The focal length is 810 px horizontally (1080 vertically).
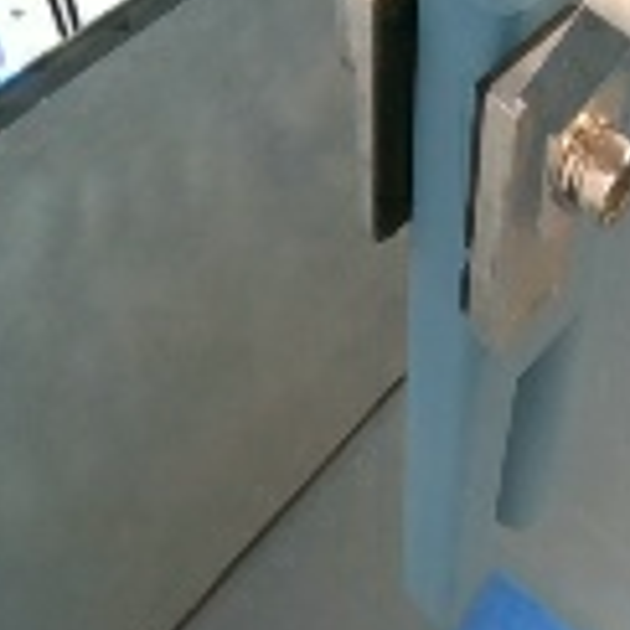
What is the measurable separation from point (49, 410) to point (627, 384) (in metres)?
0.34

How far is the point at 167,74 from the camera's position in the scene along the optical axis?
1.487ft

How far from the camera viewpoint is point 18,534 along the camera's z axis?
40.6cm

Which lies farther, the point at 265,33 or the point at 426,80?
the point at 265,33

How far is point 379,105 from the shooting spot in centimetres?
13.8

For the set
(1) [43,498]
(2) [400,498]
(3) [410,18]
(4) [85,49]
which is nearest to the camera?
(3) [410,18]

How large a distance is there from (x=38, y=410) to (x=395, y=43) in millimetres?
325

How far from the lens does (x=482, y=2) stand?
0.397 ft

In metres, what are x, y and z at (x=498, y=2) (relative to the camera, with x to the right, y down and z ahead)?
(0.027, -0.035, 0.120)

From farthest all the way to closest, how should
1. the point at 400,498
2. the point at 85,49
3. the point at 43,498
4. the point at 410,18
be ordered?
the point at 400,498 > the point at 85,49 > the point at 43,498 > the point at 410,18

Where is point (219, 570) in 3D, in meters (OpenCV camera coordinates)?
(-0.052, 0.107, 0.451)

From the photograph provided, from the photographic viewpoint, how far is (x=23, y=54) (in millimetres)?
597

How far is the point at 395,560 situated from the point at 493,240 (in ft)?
1.13

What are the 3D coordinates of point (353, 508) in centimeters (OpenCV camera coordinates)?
(2.3, 8.6, 47.2)

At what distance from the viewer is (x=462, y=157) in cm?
13.7

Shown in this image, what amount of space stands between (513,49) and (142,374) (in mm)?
342

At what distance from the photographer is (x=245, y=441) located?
18.19 inches

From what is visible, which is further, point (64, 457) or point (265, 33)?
point (265, 33)

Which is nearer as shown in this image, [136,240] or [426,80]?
[426,80]

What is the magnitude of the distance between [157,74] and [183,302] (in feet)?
0.30

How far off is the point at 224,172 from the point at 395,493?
168 mm

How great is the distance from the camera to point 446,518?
0.643 feet

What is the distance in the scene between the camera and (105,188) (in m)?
0.43
